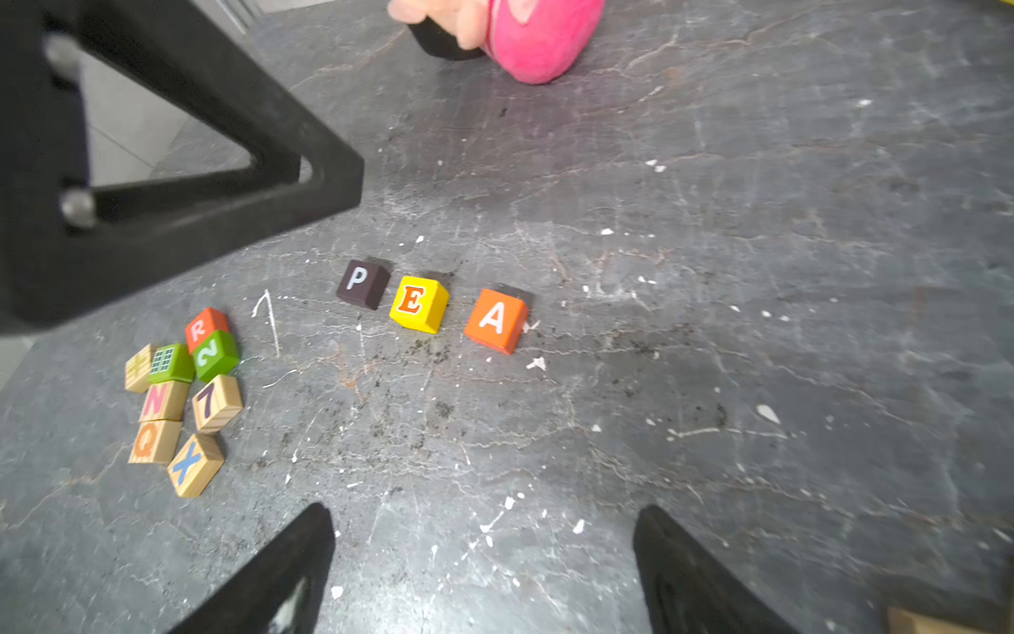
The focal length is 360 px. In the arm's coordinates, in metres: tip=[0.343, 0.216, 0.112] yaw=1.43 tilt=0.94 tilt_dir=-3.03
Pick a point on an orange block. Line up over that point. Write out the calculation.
Orange block: at (498, 318)
Going straight down, the gripper lands at: (552, 508)
Error right in the picture ≈ -0.024 m
Error up in the picture ≈ 0.095 m
Picture right, in the arm's axes = (cos(yaw), sin(yaw)) = (cos(1.43), sin(1.43)) = (0.140, 0.990)
Picture up, in the arm's axes = (-sin(yaw), cos(yaw)) = (-0.990, 0.140)
Move = error right · picture right + error up · picture up = -0.024 · (0.140, 0.990) + 0.095 · (-0.990, 0.140) = (-0.097, -0.010) m
New position = tip + move = (0.343, 0.216) + (-0.097, -0.010) = (0.246, 0.206) m
Distance to move = √((-0.097)² + (-0.010)²) = 0.098 m
Lined up before moving (within 0.02 m)? 0.098 ≥ 0.02, so no
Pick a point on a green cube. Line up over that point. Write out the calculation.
Green cube: at (216, 355)
Going straight down, the gripper lands at: (552, 508)
Error right in the picture ≈ -0.261 m
Error up in the picture ≈ 0.097 m
Picture right, in the arm's axes = (cos(yaw), sin(yaw)) = (cos(1.43), sin(1.43)) = (0.140, 0.990)
Picture up, in the arm's axes = (-sin(yaw), cos(yaw)) = (-0.990, 0.140)
Move = error right · picture right + error up · picture up = -0.261 · (0.140, 0.990) + 0.097 · (-0.990, 0.140) = (-0.133, -0.245) m
New position = tip + move = (0.343, 0.216) + (-0.133, -0.245) = (0.210, -0.029) m
Distance to move = √((-0.133)² + (-0.245)²) = 0.279 m
Lined up before moving (within 0.02 m)? 0.279 ≥ 0.02, so no
